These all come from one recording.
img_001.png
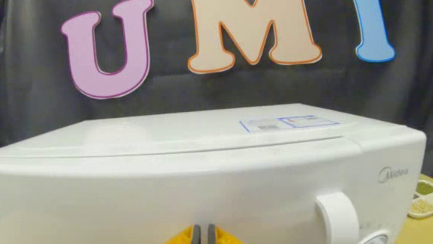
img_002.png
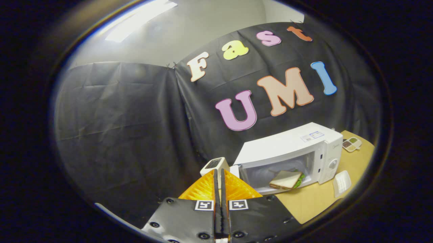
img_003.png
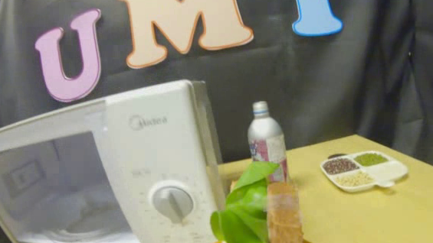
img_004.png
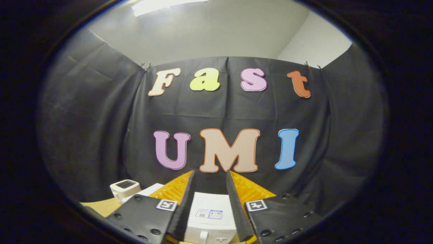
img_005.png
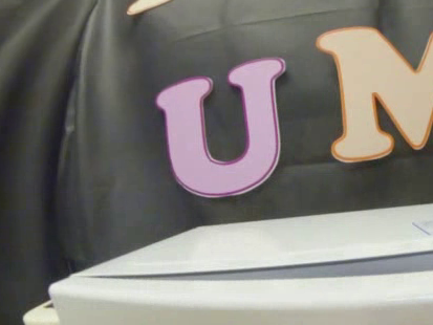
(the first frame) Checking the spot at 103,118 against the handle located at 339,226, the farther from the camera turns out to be the spot at 103,118.
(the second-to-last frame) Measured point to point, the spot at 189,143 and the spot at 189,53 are 2020 mm apart.
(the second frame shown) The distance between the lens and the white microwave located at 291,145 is 345 mm.
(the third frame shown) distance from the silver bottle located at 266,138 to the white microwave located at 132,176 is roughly 271 mm
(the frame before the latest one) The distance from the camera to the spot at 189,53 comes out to 1830 mm.
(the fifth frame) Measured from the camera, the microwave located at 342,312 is 119 mm away.
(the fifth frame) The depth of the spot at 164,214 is 812 mm.
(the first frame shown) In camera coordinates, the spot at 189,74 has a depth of 627 mm.
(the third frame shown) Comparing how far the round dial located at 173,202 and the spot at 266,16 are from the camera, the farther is the spot at 266,16.
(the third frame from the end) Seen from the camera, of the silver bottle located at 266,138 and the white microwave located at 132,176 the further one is the silver bottle.
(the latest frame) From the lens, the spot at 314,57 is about 673 mm away.
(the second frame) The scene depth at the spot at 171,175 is 683 mm.
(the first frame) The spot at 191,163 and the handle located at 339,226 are 101 mm apart.
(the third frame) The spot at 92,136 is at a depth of 256 mm.
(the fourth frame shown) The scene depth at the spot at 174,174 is 703 mm.
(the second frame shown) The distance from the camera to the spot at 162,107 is 816 mm.
